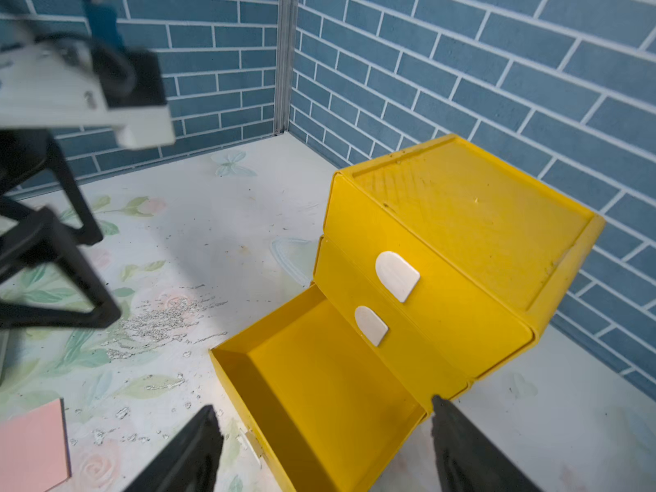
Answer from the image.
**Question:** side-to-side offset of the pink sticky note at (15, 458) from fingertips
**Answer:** left 28.4 cm

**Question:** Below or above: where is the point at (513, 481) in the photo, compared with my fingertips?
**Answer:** below

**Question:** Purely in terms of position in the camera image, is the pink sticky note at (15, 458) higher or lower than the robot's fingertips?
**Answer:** lower

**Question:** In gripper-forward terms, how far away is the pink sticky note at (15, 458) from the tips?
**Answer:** 8.6 cm

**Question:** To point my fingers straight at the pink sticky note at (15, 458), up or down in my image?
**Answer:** down

